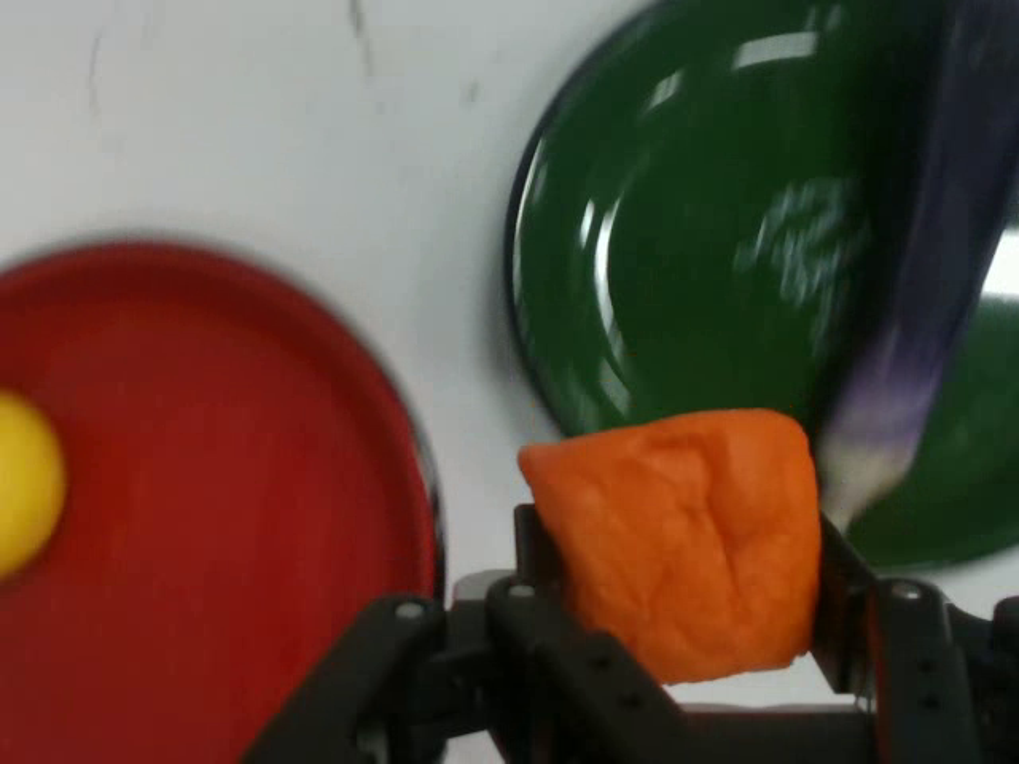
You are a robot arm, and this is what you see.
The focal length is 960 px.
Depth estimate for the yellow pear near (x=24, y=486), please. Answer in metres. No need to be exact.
0.34 m
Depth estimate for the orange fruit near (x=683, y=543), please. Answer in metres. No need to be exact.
0.15 m
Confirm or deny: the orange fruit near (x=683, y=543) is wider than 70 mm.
No
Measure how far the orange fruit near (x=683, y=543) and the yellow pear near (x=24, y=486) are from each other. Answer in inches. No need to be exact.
11 in
